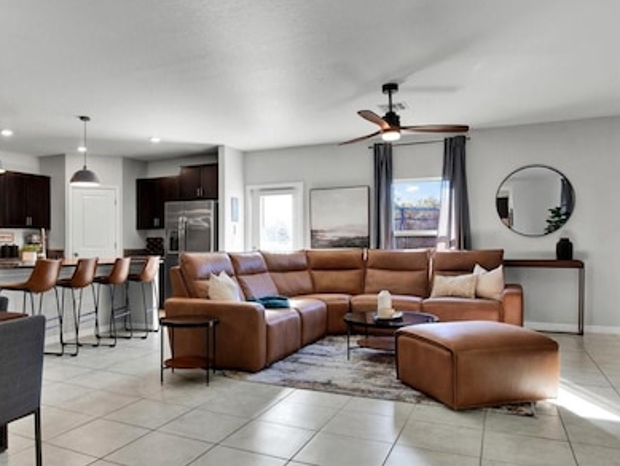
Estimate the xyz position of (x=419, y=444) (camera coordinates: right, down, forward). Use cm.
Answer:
(61, 121, 285)

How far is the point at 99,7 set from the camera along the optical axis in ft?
9.94

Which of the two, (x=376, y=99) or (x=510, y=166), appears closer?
(x=376, y=99)

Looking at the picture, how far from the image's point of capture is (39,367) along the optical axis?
209cm

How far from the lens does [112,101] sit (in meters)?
5.10

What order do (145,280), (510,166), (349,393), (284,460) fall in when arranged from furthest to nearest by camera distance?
(510,166), (145,280), (349,393), (284,460)

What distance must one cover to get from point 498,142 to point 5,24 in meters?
5.94

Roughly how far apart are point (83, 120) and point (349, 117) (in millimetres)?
3309

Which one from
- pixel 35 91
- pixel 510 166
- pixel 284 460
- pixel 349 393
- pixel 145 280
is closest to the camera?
pixel 284 460

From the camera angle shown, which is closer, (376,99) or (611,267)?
(376,99)

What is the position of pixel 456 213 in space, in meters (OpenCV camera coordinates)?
(1.96, -0.27, 6.98)

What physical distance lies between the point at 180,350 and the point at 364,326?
1.73m

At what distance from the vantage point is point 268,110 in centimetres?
568

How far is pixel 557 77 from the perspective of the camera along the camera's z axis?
16.0 ft

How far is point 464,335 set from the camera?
3.60 m

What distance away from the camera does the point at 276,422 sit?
3131 mm

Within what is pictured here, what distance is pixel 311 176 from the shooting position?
25.8 ft

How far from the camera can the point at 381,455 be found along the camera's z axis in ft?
8.82

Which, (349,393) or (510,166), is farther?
(510,166)

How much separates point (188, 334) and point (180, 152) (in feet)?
15.2

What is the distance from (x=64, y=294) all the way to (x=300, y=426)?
3.61 meters

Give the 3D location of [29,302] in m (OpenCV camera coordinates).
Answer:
(-3.08, 0.76, 4.99)

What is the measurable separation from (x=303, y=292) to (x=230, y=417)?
3437 millimetres
